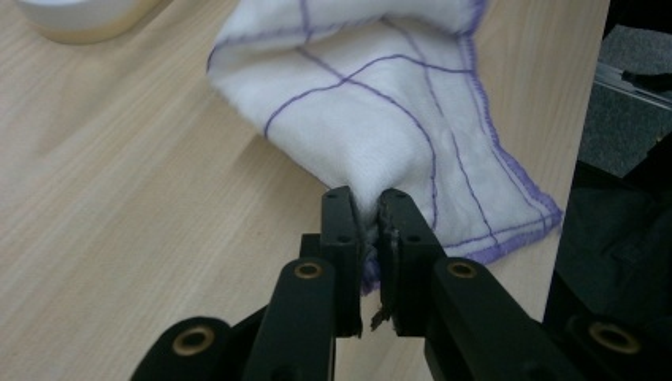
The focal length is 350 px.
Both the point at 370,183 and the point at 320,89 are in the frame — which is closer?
the point at 370,183

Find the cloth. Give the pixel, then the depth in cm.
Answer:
[373,103], 14.5 cm

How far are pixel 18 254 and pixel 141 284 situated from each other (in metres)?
0.05

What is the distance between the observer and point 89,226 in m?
0.15

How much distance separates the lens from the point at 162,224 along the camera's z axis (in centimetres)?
15.4

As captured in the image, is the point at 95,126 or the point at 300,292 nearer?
the point at 300,292

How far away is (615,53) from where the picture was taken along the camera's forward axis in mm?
1153

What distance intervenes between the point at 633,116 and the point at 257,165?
1296 millimetres

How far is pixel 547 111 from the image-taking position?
0.20 meters

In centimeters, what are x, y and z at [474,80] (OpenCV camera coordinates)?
(8.0, -6.4, 19.7)

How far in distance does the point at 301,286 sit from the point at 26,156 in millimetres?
176

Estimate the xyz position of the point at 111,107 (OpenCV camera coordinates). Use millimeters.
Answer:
(-117, -44, 178)

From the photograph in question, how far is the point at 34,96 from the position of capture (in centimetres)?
17.7

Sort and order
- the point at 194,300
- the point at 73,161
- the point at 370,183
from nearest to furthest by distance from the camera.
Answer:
the point at 370,183 → the point at 194,300 → the point at 73,161

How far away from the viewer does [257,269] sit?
0.15 metres

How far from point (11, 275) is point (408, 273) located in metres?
0.16

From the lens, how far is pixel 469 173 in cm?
16.1

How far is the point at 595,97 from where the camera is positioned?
1061mm
